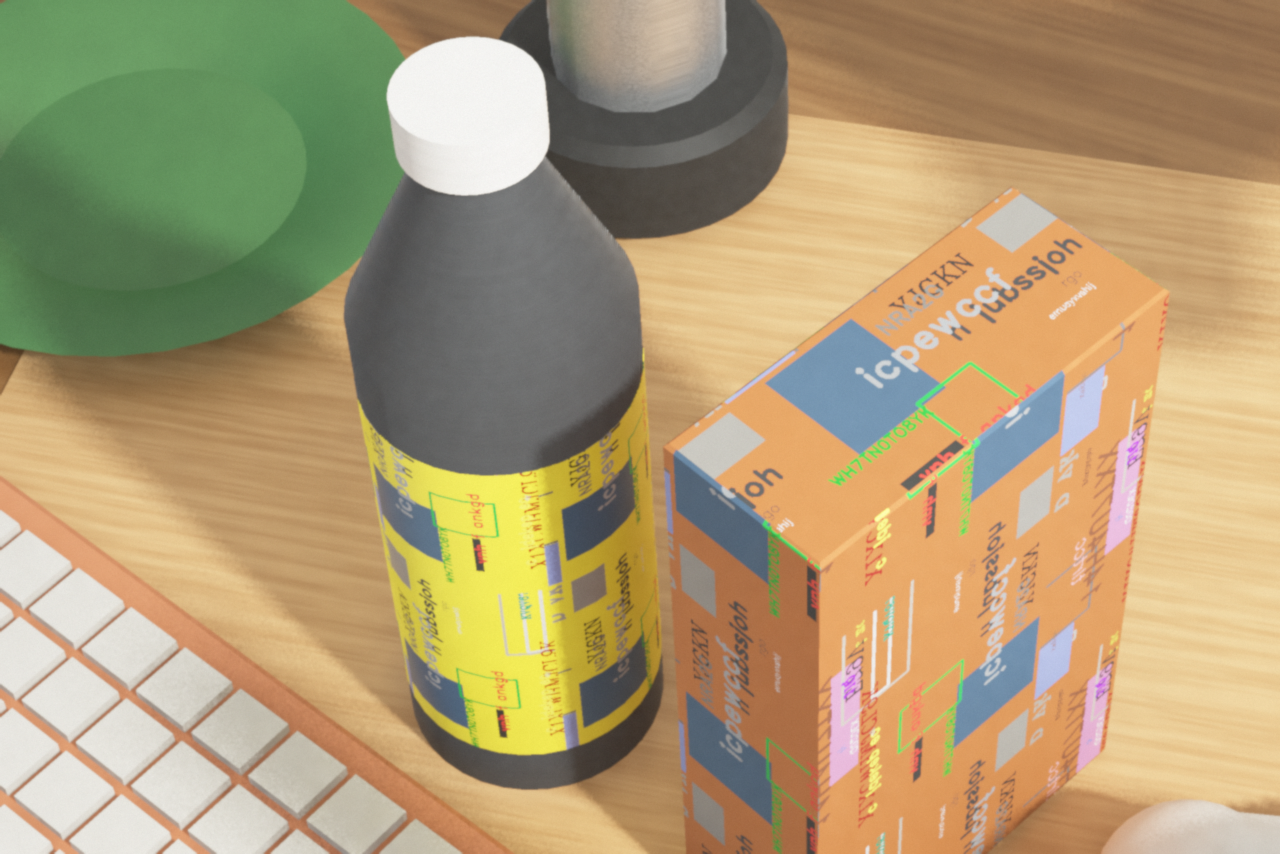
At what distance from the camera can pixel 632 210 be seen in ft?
2.548

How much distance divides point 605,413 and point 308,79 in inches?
10.65

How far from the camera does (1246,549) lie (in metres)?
0.712

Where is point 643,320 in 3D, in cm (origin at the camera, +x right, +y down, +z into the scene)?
(0.1, -2.9, 77.1)

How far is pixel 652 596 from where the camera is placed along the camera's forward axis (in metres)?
0.655

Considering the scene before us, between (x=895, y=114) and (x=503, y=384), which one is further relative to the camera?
(x=895, y=114)

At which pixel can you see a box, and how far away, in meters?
(915, 551), 0.540 meters

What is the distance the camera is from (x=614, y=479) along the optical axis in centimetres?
60.5

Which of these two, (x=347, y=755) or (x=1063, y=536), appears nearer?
(x=1063, y=536)

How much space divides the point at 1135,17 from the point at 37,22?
0.321 metres

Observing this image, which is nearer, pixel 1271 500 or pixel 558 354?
pixel 558 354

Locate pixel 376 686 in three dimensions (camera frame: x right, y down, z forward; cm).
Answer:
(-6.4, 6.3, 69.6)

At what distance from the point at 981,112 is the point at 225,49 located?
0.219 m

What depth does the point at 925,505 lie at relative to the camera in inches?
20.92

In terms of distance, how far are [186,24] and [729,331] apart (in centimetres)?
19.6

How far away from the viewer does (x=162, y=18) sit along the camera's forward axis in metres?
0.842

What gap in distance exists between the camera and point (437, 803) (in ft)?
2.156

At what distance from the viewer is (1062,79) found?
0.826 metres
